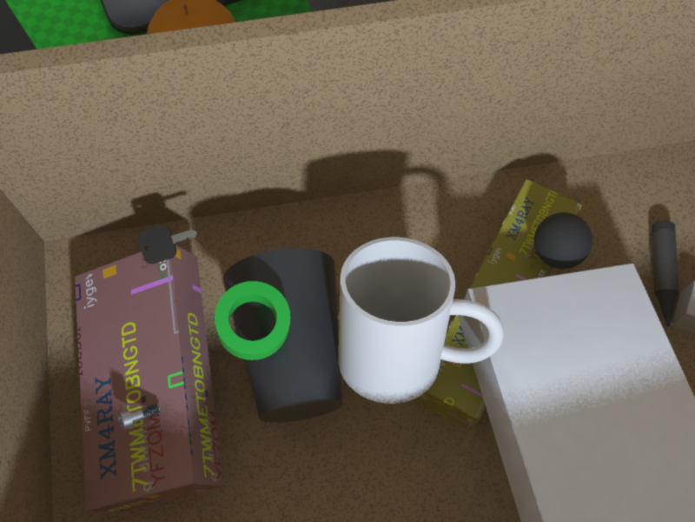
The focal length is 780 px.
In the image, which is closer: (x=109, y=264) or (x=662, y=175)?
(x=109, y=264)

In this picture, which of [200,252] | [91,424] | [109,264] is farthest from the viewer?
[200,252]

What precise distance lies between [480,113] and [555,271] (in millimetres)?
150

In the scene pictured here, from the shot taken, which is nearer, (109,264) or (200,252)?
(109,264)

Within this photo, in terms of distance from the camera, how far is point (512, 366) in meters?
0.52

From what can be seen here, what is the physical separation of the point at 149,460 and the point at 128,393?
0.170ft

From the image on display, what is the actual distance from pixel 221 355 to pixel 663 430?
32.4 centimetres

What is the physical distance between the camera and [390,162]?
25.00 inches

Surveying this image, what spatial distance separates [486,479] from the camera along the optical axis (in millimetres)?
581

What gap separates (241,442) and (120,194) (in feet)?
0.69

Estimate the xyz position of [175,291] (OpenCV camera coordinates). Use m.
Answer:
(-0.124, 0.022, 0.564)

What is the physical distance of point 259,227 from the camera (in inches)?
25.97

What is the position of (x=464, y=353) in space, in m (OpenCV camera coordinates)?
(0.079, 0.062, 0.527)

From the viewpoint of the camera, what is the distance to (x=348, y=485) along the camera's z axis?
57.8cm

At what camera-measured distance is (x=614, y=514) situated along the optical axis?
0.47m

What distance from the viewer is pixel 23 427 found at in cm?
53.7

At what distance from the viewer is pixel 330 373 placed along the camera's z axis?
21.47 inches

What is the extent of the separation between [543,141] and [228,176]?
0.26m

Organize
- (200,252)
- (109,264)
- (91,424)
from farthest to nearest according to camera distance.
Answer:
1. (200,252)
2. (109,264)
3. (91,424)

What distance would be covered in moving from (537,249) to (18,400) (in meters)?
0.39

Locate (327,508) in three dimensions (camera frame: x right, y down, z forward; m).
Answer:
(-0.014, 0.180, 0.572)

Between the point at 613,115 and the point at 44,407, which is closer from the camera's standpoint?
the point at 44,407

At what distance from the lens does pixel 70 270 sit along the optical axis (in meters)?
0.64
